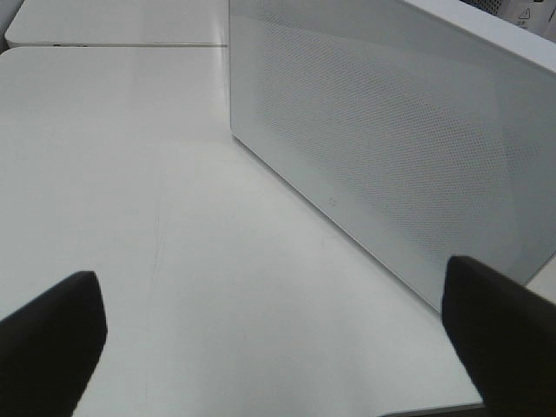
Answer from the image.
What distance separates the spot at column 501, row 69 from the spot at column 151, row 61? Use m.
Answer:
~0.543 m
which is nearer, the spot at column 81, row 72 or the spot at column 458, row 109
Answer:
the spot at column 458, row 109
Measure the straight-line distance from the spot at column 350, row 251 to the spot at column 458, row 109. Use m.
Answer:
~0.202 m
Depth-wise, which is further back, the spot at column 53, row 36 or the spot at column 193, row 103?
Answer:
the spot at column 53, row 36
